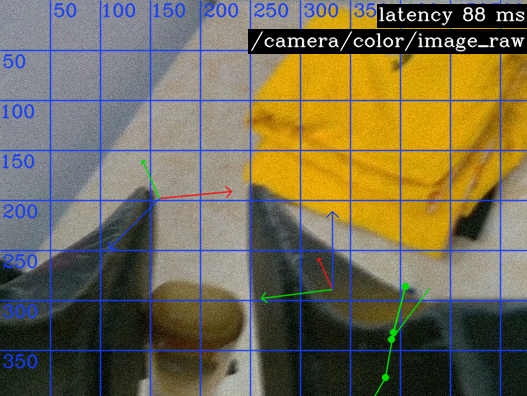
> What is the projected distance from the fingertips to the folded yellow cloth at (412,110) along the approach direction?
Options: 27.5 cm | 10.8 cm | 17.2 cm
27.5 cm
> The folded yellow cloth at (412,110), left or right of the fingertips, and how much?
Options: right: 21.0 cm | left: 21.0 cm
right: 21.0 cm
